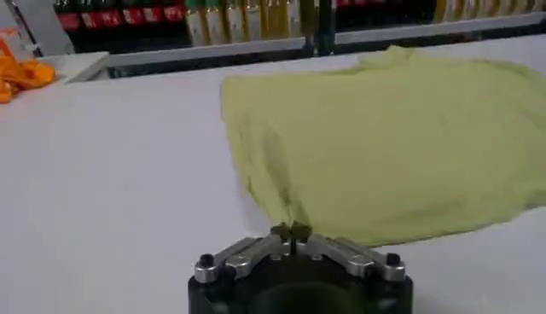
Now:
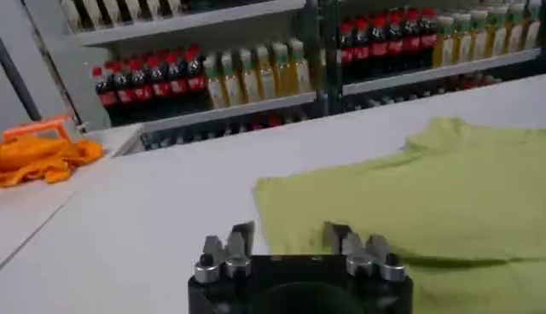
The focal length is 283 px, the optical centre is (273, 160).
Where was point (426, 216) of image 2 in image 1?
[405, 164]
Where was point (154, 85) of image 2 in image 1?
[124, 11]
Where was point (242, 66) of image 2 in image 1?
[227, 0]
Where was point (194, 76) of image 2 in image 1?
[171, 4]
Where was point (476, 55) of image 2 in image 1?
[480, 13]
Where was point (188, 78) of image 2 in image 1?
[164, 7]
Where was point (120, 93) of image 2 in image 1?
[84, 16]
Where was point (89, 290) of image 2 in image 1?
[5, 220]
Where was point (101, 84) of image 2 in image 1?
[60, 3]
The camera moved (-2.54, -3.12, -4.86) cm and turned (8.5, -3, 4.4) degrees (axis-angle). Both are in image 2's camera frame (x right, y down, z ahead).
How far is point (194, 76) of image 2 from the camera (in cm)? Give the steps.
Same point in image 1: (171, 4)
Lens distortion: small
Without the rotation = (171, 4) rotated by (-8.5, 3, -4.4) degrees = (184, 64)
Parallax in y = 64 − 76 = -12 px
Pixels from centre = 64 − 160 = -96 px
Depth = (focal length × move down − pixels from centre × move ahead) / parallax = (283 × (-3.12) − (-96) × (-4.86)) / (-12) = (-882.96 − 466.56) / (-12) = -1349.52 / (-12) = 112.5 cm
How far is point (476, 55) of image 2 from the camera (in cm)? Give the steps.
Same point in image 1: (480, 13)
Lens distortion: small
Without the rotation = (480, 13) rotated by (-8.5, 3, -4.4) degrees = (478, 43)
Parallax in y = 43 − 55 = -12 px
Pixels from centre = 43 − 160 = -117 px
Depth = (focal length × move down − pixels from centre × move ahead) / parallax = (283 × (-3.12) − (-117) × (-4.86)) / (-12) = (-882.96 − 568.62) / (-12) = -1451.58 / (-12) = 121.0 cm
